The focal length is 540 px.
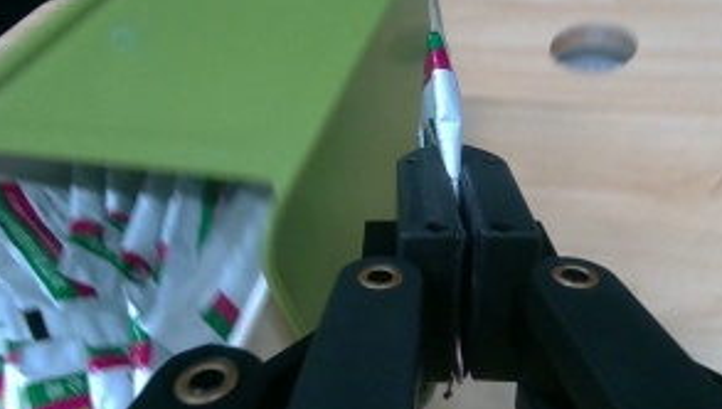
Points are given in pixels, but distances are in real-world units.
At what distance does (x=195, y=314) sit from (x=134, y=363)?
0.061ft

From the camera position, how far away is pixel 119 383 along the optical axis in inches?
5.28

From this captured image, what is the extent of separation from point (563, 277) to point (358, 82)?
0.273ft

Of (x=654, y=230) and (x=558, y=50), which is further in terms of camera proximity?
(x=558, y=50)

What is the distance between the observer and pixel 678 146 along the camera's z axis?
9.88 inches

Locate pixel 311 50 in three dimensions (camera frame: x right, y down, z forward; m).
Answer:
(-0.014, -0.044, 0.152)

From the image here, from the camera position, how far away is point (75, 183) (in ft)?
0.63

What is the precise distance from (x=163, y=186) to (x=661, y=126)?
0.23m

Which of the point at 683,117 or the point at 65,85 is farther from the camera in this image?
the point at 683,117

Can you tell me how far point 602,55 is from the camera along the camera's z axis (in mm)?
314

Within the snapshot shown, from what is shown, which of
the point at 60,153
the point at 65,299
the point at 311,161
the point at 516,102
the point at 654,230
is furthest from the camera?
the point at 516,102

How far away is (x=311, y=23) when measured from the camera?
16.3cm

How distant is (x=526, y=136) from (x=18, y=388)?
0.779ft

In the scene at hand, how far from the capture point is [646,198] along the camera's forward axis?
0.24 metres

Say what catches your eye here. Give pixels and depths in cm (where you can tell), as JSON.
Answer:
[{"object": "green lid", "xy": [193, 60], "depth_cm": 16.5}, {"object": "sachet", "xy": [439, 102]}]

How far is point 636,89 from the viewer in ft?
0.92

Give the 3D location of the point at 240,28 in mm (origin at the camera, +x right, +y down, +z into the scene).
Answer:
(-39, -57, 172)

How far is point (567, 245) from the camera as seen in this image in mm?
233
